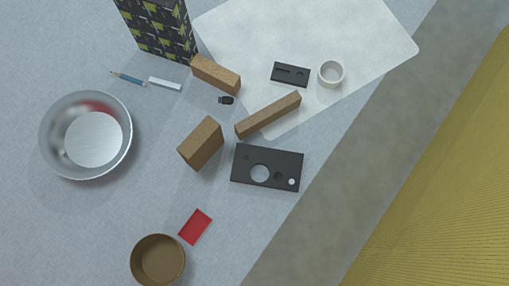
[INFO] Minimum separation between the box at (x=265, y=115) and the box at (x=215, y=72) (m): 0.070
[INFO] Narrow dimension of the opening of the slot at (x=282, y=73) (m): 0.018
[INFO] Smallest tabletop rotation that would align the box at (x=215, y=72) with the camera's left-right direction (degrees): 29
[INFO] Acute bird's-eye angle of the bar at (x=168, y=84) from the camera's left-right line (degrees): 17
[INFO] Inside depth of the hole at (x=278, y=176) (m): 0.011
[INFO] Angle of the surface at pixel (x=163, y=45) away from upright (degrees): 0
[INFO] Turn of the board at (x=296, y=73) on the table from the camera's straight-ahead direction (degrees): 77
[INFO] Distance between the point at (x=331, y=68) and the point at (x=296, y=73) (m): 0.081
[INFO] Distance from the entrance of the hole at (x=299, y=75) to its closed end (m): 0.004
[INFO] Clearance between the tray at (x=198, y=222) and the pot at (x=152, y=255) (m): 0.010
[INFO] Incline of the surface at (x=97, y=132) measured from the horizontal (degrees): 0
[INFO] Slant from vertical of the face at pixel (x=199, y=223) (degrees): 89
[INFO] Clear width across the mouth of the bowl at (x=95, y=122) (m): 0.188
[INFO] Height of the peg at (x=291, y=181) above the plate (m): 0.010
